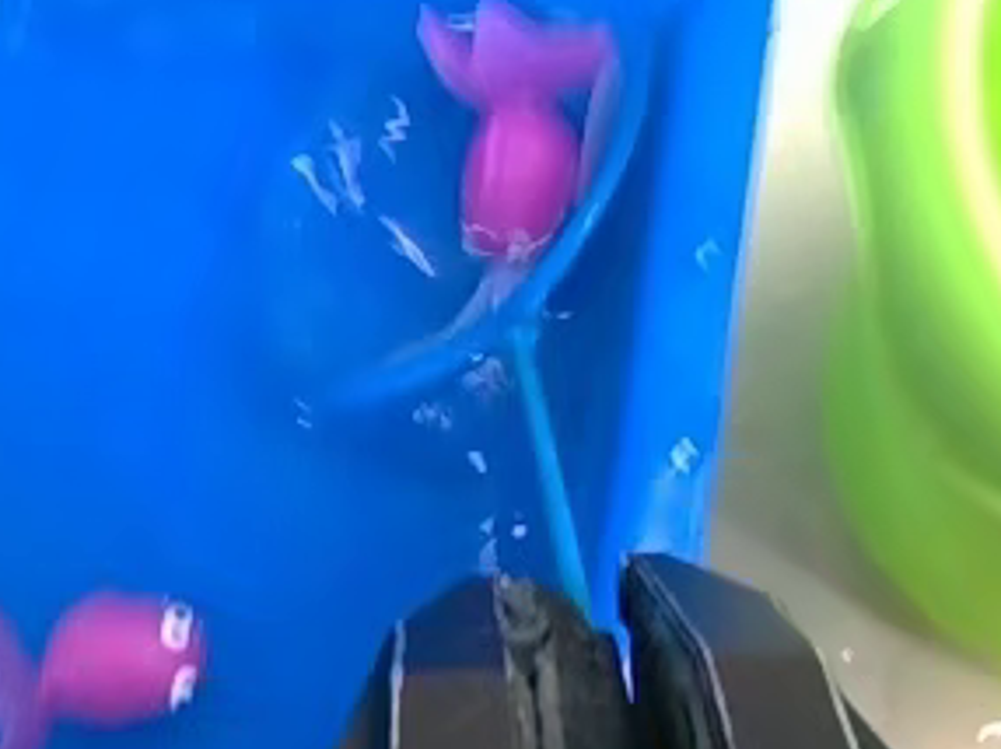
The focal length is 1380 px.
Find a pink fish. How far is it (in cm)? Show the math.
Location: (512, 159)
Opposite edges: (464, 245), (522, 15)
Span in the image = √((522 − 464)² + (245 − 15)²) = 237 px
Actual span ≈ 3.4 cm
Distance = focal length × actual span / span in the image = 1380 × 3.4 / 237 = 19.8 cm
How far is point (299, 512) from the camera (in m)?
0.20
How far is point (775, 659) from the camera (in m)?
0.07
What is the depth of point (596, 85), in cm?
19.2
